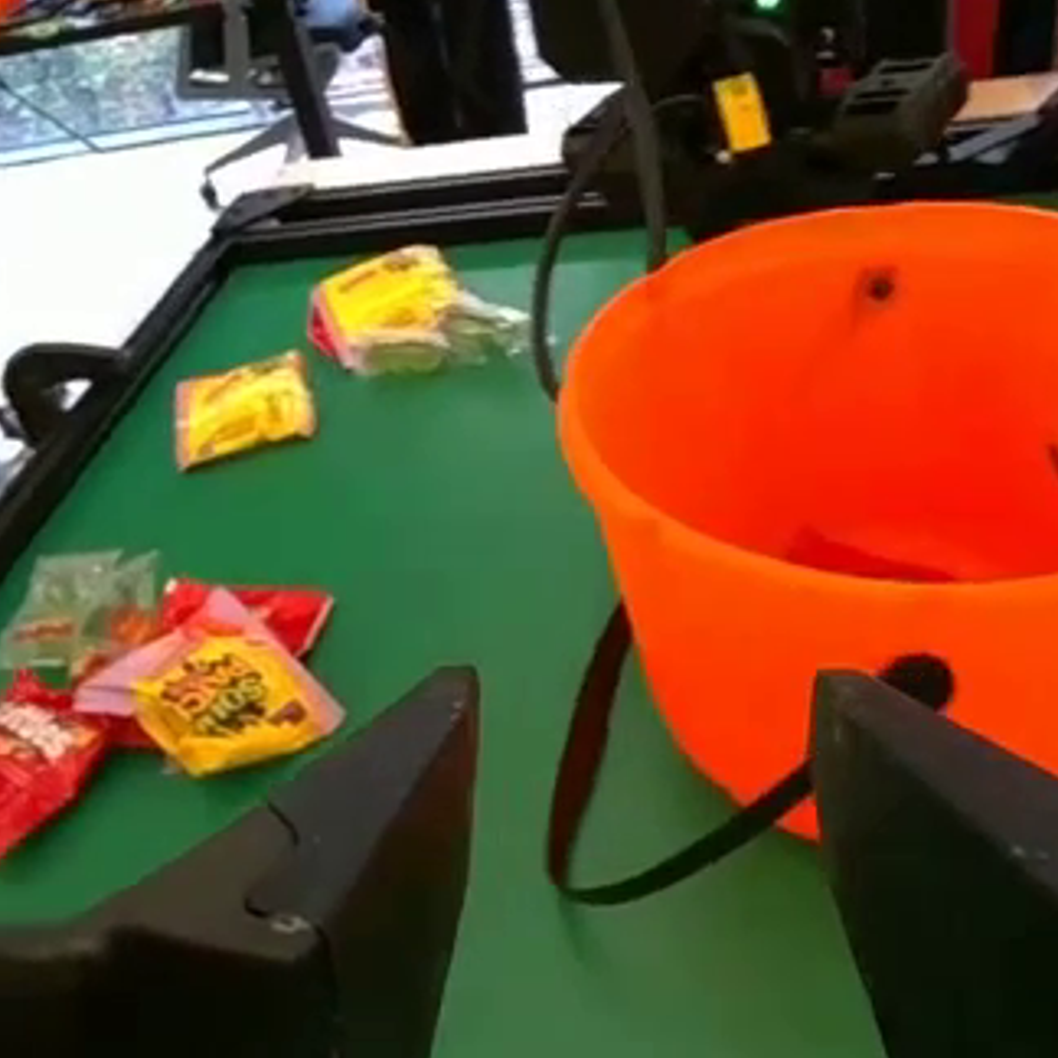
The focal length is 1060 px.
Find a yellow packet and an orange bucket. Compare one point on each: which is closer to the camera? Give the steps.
Yellow packet: at (246, 406), depth ≈ 55.8 cm
Orange bucket: at (942, 413), depth ≈ 36.3 cm
Depths: 36.3 < 55.8
Closer to the camera: orange bucket
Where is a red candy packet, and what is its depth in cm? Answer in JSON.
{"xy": [14, 762], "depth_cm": 39.0}
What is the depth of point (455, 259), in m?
0.668
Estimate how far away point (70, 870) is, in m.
0.368
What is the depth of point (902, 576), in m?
0.379
